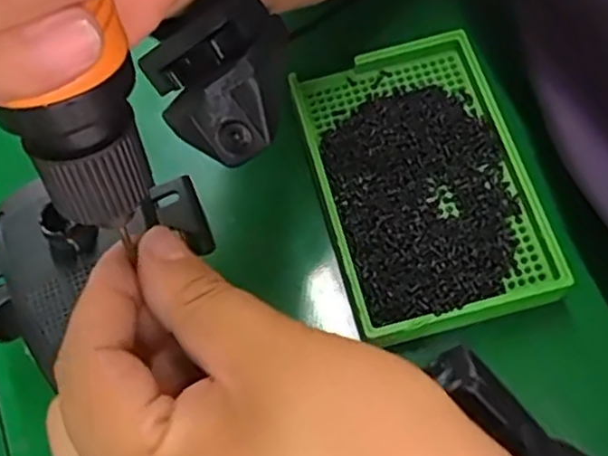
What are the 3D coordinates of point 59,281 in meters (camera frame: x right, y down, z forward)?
(-0.094, 0.021, 0.264)

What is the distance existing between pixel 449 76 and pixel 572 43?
8.1cm

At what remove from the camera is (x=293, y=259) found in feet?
1.336

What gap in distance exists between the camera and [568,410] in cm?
31.4

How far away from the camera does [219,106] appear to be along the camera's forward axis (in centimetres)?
20.8

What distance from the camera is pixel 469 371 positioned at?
23.1 centimetres

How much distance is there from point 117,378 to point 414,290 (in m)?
0.159

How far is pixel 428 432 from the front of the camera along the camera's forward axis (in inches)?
6.75

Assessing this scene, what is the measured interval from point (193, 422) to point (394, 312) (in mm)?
149

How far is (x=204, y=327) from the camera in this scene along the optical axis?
0.189 m

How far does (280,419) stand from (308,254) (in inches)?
9.64

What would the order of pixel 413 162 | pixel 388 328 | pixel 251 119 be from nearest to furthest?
pixel 251 119 → pixel 388 328 → pixel 413 162

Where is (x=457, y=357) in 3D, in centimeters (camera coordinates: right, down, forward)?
(5.2, 4.4, 24.0)

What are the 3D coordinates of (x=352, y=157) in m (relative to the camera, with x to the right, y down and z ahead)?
(0.023, -0.033, 0.325)

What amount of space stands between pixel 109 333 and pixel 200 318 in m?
0.024

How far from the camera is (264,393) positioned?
172 millimetres

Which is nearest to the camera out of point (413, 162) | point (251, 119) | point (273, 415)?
point (273, 415)

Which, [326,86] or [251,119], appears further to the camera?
[326,86]

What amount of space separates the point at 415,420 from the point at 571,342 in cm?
17.4

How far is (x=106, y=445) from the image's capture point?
0.163 meters

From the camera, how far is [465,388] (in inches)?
8.77

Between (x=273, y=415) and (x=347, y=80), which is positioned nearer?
(x=273, y=415)

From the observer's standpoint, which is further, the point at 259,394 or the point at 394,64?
the point at 394,64
